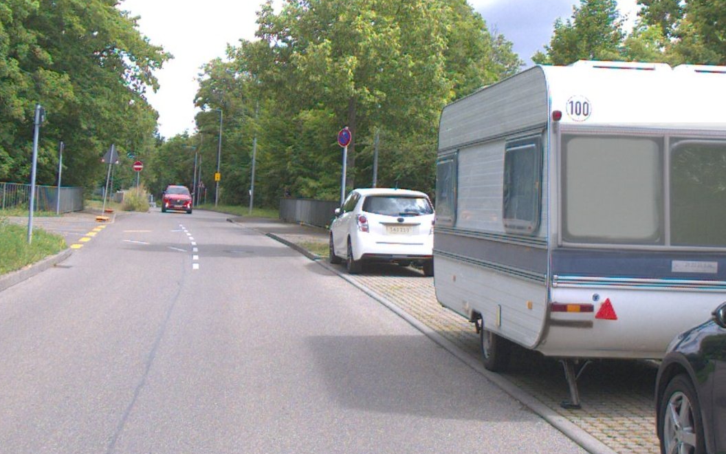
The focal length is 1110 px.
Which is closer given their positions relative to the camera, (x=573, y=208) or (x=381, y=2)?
(x=573, y=208)

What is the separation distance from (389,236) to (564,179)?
1345 cm

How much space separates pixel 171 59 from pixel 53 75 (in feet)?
39.6

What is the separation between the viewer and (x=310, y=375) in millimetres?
9761

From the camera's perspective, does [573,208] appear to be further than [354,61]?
No

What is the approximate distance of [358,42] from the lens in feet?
87.1

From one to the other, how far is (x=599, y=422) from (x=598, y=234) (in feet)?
4.08

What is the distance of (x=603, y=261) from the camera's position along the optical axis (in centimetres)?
793

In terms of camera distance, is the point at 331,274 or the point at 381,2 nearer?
the point at 331,274

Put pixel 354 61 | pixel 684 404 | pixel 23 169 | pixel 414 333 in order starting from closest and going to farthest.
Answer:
pixel 684 404 → pixel 414 333 → pixel 354 61 → pixel 23 169

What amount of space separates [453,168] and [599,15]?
1319 centimetres

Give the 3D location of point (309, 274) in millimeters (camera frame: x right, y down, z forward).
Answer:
(-1038, 875, 21499)

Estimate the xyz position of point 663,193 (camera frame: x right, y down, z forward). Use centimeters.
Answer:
(216, -23, 808)

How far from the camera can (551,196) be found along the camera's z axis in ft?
26.4

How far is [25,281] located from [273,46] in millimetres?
11888

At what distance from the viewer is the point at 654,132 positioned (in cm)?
806

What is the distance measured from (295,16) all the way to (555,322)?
2044 cm

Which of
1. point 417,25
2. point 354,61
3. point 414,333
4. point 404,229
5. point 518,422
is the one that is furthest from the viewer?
point 417,25

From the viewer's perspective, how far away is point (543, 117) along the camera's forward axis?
27.2ft

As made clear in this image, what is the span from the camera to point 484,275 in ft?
33.2

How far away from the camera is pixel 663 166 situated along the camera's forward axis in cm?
812

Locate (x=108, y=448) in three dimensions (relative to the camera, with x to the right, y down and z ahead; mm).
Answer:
(-1568, 1302, 6818)

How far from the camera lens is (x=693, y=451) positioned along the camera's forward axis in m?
5.91
